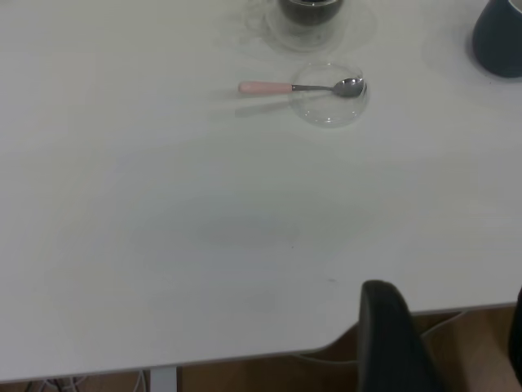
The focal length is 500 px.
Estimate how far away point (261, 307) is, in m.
0.460
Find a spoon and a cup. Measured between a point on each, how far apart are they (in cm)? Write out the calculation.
Spoon: pixel (351, 87), depth: about 56.3 cm
Cup: pixel (497, 33), depth: about 52.9 cm
Difference across the image: about 15.5 cm
Depth difference = 56.3 - 52.9 = 3.4 cm
Distance = sqrt(difference across the image^2 + depth difference^2) = sqrt(15.5^2 + 3.4^2) = 15.9 cm
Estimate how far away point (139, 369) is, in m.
0.438
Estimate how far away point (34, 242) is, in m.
0.484
